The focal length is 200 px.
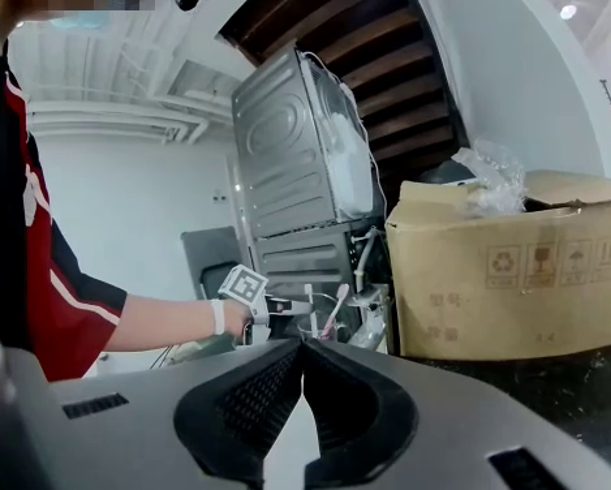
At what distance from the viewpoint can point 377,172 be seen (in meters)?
0.896

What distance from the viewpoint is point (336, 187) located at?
2.245 feet

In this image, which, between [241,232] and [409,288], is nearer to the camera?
[409,288]

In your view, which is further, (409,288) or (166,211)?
(166,211)

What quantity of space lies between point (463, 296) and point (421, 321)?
0.095 m

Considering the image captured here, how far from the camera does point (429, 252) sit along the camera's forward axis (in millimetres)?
288

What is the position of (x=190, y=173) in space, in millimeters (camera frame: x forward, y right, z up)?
(2016, -1324, 810)

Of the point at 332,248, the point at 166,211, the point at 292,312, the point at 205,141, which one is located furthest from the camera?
the point at 205,141

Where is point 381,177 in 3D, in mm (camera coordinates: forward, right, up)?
(2119, 874, 777)

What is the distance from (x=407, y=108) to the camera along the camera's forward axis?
4.730 feet

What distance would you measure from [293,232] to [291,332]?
44.4 centimetres

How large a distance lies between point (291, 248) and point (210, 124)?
1.993m

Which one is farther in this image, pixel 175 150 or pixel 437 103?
pixel 175 150

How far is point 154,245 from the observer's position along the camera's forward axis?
1.670 metres

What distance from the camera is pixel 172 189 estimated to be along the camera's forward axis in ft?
6.074

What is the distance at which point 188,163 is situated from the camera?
1995mm

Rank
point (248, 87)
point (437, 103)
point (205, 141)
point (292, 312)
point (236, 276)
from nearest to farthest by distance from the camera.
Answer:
point (236, 276)
point (292, 312)
point (248, 87)
point (437, 103)
point (205, 141)

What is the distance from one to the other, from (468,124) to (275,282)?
215.4 centimetres

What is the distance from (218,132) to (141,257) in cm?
180.9

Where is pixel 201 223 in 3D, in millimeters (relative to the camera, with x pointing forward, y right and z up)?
(2063, -1170, 236)

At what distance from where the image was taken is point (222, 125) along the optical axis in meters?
2.251

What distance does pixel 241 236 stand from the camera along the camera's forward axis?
2429 mm

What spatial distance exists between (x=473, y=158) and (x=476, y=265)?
0.812ft
